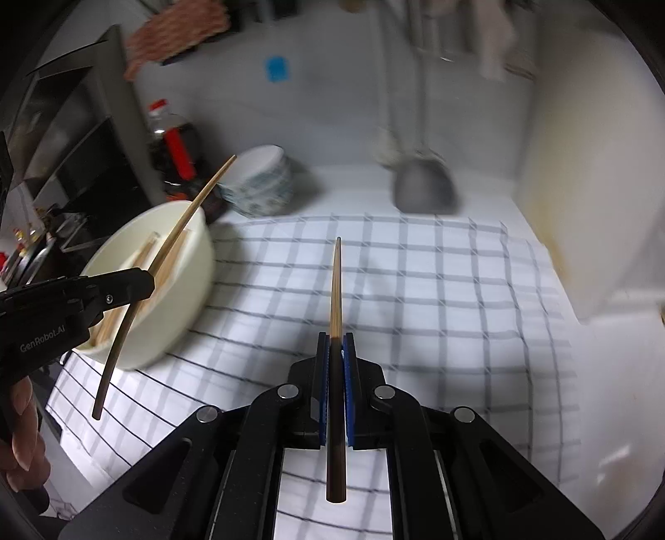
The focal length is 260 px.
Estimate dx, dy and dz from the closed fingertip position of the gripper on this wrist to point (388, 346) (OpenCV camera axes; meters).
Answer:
(0.052, 0.025, 0.111)

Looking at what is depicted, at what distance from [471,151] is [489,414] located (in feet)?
1.280

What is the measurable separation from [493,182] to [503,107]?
5.64 inches

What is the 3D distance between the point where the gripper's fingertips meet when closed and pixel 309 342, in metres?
0.131

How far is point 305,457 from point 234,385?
0.103m

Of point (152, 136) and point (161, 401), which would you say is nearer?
point (161, 401)

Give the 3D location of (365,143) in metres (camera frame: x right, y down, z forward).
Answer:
(0.052, -0.231, 0.376)

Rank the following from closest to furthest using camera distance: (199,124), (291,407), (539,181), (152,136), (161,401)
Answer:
(291,407)
(161,401)
(539,181)
(152,136)
(199,124)

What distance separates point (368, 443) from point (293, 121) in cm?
44.1

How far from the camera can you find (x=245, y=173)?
0.374m

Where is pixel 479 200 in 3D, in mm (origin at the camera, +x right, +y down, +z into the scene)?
(257, -146, 383)

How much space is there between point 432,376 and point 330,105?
1.305ft

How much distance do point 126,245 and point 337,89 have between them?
0.461 meters

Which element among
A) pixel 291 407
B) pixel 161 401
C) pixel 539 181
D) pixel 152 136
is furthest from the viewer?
pixel 152 136

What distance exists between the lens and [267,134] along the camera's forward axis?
1.257ft

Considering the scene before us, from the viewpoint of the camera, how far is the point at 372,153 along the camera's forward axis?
385 millimetres

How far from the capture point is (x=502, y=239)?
28.3 cm

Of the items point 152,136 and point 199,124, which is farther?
point 199,124

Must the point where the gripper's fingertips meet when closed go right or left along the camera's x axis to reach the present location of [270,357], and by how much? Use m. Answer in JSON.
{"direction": "left", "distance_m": 0.066}

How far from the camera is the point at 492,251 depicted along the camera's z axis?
0.282 m

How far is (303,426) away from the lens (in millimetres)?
66

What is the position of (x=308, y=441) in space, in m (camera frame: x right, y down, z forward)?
(-0.008, 0.046, 0.064)

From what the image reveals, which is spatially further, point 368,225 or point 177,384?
point 368,225

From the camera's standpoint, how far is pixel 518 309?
234 mm

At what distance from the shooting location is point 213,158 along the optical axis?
425 mm

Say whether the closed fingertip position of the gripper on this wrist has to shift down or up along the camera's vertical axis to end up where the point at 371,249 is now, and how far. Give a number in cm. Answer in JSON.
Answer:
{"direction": "up", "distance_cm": 8.0}

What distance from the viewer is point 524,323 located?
0.223 metres
